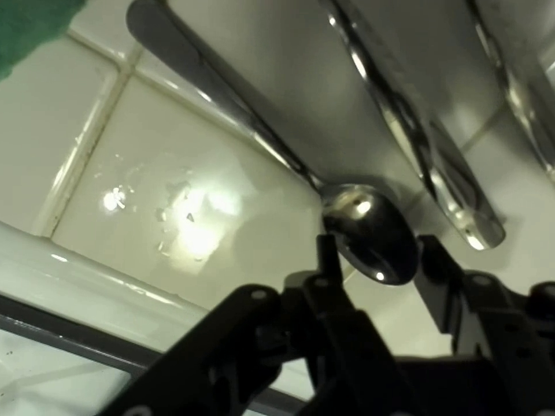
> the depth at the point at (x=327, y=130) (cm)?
15.0 centimetres, roughly.
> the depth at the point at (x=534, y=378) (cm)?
7.6 centimetres, roughly.
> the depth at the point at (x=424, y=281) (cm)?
16.0 centimetres, roughly.
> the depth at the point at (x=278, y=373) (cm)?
12.1 centimetres, roughly.
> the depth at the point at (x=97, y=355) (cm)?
21.3 centimetres, roughly.
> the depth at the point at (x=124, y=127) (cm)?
14.9 centimetres, roughly.
